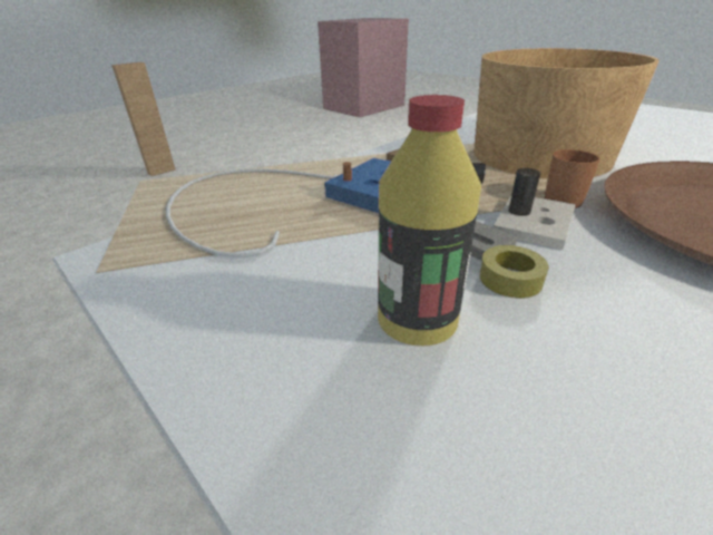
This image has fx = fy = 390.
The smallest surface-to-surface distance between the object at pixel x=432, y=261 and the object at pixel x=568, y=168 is 8.8 inches.
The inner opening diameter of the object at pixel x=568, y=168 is 1.7 inches.
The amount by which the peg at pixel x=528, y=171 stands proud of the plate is 1.7 inches.
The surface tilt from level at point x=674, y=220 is 0°.
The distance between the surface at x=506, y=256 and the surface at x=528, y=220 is 3.2 inches.
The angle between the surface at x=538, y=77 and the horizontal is 87°.
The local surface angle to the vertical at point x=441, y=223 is 0°.
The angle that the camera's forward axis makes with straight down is 56°.
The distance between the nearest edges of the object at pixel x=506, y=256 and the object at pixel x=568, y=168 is 5.4 inches.
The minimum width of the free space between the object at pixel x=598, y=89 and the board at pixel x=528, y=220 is 3.5 inches.
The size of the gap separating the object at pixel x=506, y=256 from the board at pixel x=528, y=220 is 1.7 inches.
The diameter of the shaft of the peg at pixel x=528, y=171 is 0.9 inches.
